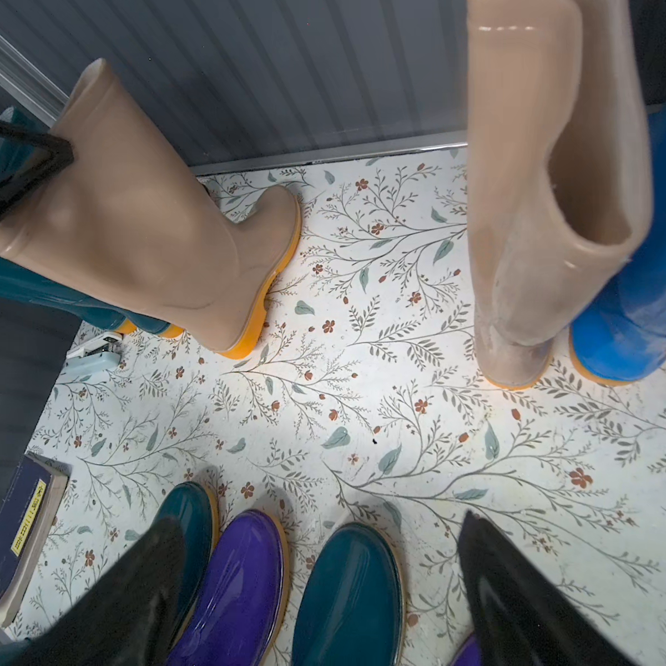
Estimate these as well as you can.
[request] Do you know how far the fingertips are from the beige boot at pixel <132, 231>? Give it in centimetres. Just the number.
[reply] 31.7
